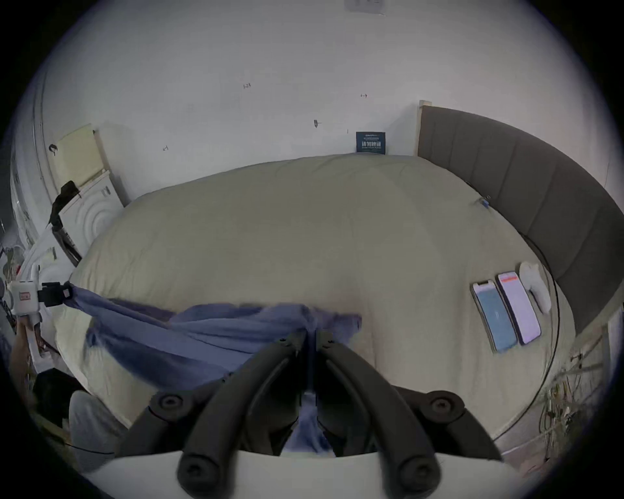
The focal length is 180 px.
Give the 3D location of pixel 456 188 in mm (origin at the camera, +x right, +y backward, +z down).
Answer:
(486, -478, -208)

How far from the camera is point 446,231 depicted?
35.6 cm

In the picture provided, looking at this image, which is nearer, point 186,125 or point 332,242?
point 332,242

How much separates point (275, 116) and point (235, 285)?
0.923m

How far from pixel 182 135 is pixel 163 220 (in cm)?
65.8

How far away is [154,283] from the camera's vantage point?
0.336 metres

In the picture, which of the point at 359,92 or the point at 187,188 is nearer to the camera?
the point at 359,92

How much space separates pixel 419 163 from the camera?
2.287ft

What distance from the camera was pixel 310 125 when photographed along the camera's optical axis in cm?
85.6

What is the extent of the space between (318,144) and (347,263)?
0.859m

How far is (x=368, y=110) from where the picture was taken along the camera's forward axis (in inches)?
31.13

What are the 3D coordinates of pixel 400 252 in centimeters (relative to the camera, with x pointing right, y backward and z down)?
(17.3, -33.5, 0.5)

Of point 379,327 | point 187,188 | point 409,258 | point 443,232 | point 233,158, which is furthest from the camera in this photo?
point 233,158

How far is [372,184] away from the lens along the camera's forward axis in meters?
0.560

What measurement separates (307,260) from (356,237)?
116mm

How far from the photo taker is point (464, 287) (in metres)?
0.256

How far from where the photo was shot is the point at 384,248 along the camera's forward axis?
0.347 m

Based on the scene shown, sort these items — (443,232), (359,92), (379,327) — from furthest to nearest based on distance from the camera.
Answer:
1. (359,92)
2. (443,232)
3. (379,327)

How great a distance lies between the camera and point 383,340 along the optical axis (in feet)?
0.744

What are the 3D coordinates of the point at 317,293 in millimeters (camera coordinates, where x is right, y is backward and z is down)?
(9, -296, 71)

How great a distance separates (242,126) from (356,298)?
1042 mm

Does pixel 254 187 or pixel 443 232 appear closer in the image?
pixel 443 232

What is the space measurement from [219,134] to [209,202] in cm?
55.1
